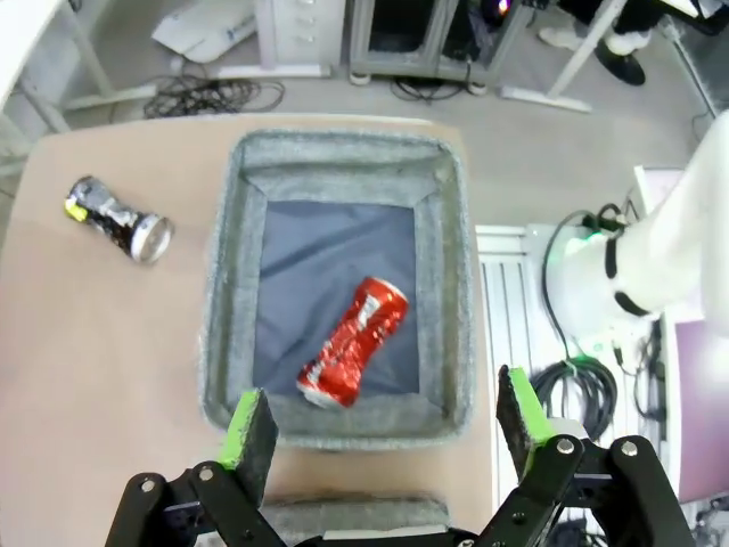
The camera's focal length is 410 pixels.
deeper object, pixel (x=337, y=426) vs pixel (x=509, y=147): pixel (x=509, y=147)
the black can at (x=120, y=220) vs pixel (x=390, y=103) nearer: the black can at (x=120, y=220)
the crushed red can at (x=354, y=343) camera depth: 36.7 centimetres
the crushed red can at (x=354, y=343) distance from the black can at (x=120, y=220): 26.6 centimetres
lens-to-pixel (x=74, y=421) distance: 34.9 centimetres
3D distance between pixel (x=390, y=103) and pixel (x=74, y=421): 152.0 centimetres
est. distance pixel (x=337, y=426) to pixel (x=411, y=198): 25.1 centimetres
